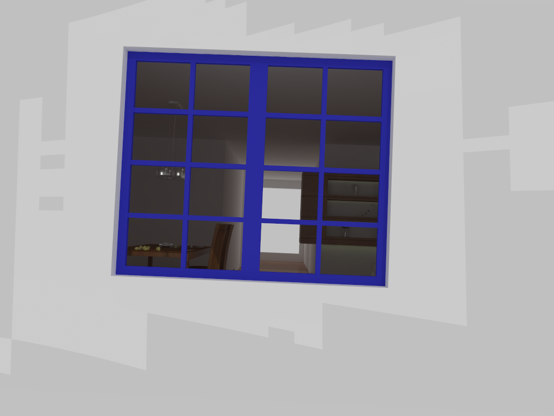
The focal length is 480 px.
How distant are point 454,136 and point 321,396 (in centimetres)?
178

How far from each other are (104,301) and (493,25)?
2.95 metres

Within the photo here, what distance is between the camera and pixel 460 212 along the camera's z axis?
2.93 meters

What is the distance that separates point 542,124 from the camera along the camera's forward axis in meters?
2.95

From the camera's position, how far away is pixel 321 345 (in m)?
2.91

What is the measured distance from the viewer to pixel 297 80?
4719 mm

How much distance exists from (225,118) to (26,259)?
401cm

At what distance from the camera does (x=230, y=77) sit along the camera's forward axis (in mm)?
4705

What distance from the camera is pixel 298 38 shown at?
2989mm

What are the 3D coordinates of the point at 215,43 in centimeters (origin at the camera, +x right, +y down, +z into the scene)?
(-38, -103, 300)

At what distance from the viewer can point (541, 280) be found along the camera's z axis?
2909mm

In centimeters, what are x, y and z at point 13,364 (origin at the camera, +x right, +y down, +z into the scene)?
(-161, 96, 294)

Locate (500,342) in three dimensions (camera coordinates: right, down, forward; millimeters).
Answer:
(1351, 812, 2898)

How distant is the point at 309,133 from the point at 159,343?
4983 millimetres

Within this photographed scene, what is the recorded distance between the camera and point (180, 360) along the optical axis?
292 cm

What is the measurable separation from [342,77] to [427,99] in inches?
68.1

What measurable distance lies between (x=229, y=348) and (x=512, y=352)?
171cm

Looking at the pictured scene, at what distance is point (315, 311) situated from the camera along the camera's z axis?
2.92 metres
